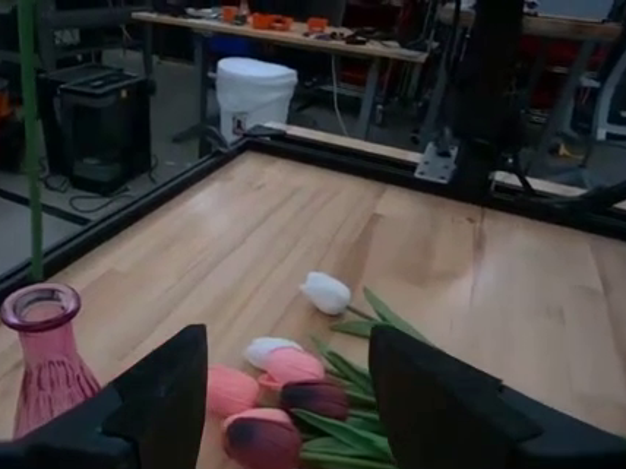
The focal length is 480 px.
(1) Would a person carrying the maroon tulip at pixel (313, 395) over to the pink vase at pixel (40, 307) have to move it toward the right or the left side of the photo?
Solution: left
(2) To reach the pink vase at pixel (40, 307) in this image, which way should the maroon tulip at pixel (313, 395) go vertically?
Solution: up
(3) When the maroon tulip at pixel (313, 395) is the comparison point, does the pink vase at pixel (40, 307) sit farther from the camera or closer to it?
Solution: closer
